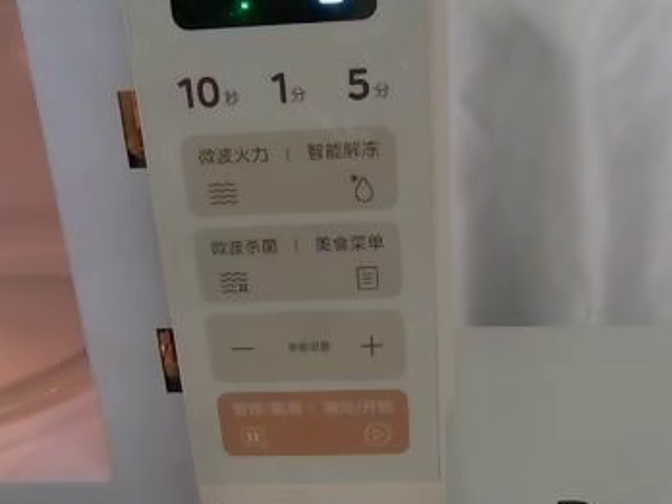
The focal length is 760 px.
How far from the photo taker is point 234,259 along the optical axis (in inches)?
8.64

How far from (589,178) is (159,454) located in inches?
15.42

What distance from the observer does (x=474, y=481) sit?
34.1 centimetres

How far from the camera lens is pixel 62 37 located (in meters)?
0.204

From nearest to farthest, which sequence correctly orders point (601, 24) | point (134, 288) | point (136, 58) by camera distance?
point (136, 58)
point (134, 288)
point (601, 24)

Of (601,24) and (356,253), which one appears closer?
(356,253)

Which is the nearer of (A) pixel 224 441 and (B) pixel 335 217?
(B) pixel 335 217

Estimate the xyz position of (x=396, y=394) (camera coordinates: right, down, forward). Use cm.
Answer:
(1.9, 4.3, 23.0)

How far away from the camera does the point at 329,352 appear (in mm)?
226

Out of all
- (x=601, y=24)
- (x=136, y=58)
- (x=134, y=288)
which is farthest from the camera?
(x=601, y=24)

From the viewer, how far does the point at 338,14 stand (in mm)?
195

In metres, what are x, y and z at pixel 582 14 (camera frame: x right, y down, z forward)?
(0.165, -0.159, 0.507)

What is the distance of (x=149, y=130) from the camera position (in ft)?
0.688

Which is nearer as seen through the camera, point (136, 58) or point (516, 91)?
point (136, 58)

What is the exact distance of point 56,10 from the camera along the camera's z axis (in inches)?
7.95

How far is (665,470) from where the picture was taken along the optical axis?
339 mm

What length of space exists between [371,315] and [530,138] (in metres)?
0.356

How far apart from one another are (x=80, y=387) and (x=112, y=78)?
191 mm

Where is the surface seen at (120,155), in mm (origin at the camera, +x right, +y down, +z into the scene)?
(-59, -27, 214)

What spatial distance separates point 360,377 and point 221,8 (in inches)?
4.36

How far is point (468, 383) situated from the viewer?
0.424 metres

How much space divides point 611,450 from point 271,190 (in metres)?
0.236

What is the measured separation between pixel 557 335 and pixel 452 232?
12.7 centimetres
